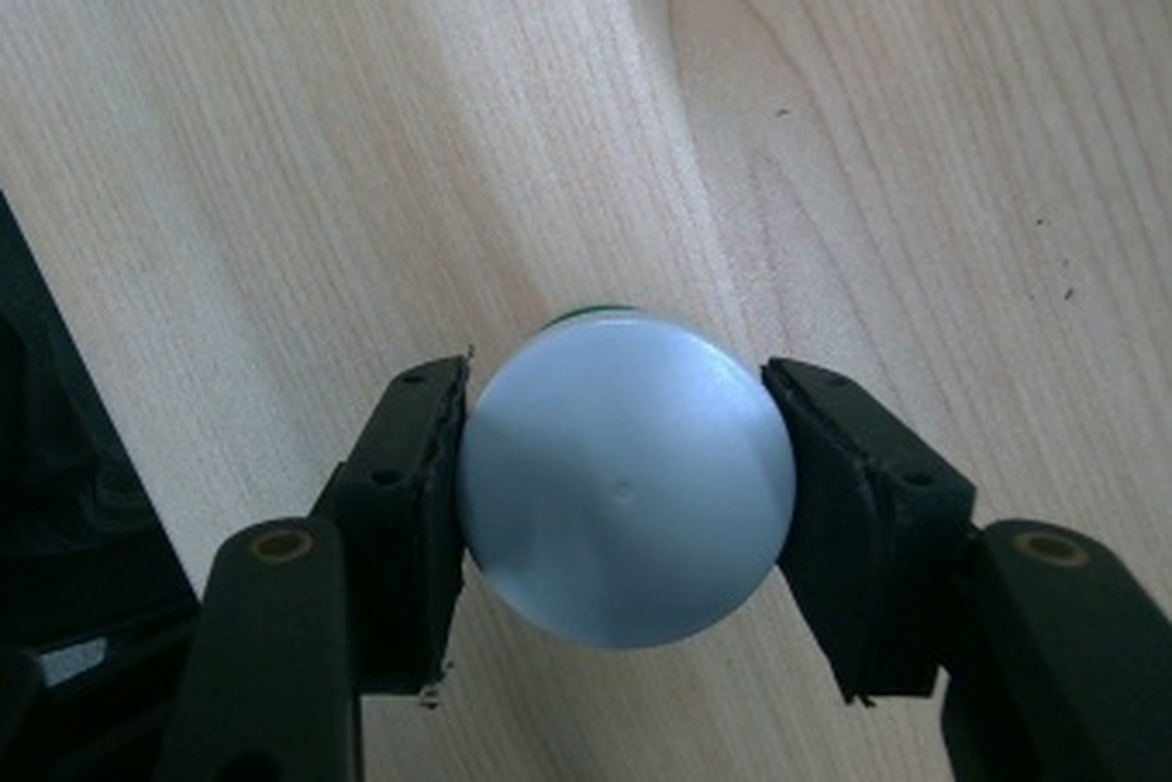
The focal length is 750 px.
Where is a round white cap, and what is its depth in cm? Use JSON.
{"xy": [622, 477], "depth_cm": 8.1}
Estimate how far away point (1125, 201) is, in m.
0.13
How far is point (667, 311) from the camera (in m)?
0.14
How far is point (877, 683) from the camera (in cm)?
7.4
